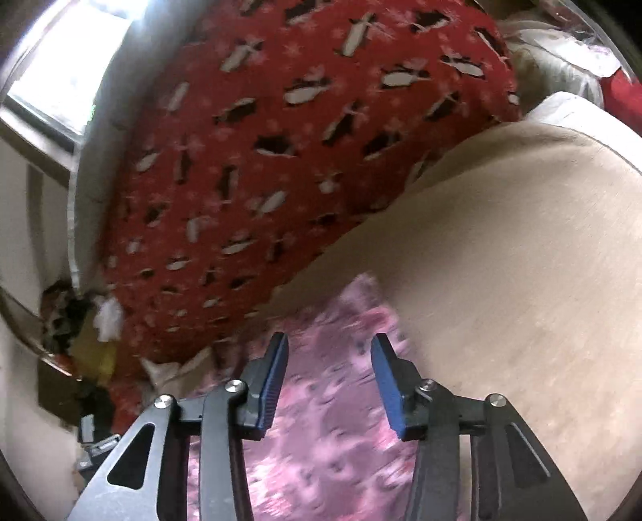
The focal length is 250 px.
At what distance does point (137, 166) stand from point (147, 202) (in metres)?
0.051

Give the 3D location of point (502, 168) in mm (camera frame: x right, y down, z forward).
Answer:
(133, -78, 138)

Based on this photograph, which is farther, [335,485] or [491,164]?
[491,164]

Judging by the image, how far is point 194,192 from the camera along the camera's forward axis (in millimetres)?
252

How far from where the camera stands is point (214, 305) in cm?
40.3

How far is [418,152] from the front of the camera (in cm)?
23.7

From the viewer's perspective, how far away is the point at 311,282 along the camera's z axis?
24.5 centimetres

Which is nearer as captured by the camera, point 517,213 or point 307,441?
point 517,213

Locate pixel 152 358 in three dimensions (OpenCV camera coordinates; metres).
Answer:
(-0.502, 0.249, 0.569)

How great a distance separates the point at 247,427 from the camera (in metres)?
0.062

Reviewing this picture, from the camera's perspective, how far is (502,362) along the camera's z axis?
98 mm

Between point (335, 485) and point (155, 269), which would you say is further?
point (155, 269)

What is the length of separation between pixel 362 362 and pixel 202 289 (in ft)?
1.033

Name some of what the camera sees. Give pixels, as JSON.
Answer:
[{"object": "bright window", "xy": [52, 76]}]

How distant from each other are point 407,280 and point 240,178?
0.663ft

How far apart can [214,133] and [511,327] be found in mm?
291

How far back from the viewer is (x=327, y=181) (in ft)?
0.854

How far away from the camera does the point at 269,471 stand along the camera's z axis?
146 millimetres
